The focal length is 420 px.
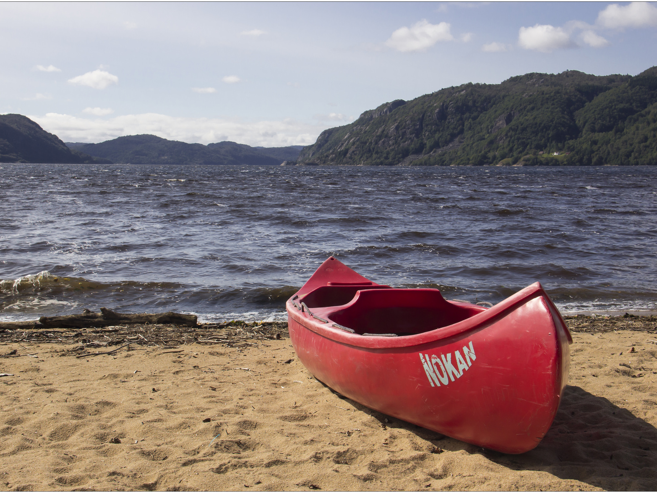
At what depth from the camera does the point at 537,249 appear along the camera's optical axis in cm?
1265

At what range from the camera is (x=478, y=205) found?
23.9 meters

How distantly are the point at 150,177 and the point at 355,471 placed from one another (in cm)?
5445

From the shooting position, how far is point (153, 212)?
19912mm

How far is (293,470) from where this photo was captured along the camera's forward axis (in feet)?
9.45

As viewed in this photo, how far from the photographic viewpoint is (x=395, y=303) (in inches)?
190

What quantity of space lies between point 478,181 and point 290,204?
30.1 metres

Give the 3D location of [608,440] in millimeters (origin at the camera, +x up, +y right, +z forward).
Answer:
(-1505, 2167, 3325)

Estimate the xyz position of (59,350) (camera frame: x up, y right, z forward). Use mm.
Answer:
(-1289, -3348, 5162)

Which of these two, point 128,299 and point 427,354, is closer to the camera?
point 427,354

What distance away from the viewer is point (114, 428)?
330 centimetres

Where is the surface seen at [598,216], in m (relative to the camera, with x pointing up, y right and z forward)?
(1.40, 12.44, 19.75)

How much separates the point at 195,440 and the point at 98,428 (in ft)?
2.64

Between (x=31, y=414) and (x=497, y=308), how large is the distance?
3.75 m

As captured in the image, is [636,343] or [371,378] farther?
[636,343]

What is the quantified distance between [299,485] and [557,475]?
1.72 metres

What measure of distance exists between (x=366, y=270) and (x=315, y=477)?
7714mm

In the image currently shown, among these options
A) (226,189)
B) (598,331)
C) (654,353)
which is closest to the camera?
(654,353)

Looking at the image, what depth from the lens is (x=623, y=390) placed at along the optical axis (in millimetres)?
4192

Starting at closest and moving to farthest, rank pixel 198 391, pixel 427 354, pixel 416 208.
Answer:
pixel 427 354 → pixel 198 391 → pixel 416 208

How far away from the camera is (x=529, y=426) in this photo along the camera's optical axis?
109 inches

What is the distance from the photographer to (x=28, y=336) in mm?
5695

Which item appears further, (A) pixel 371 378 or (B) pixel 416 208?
(B) pixel 416 208
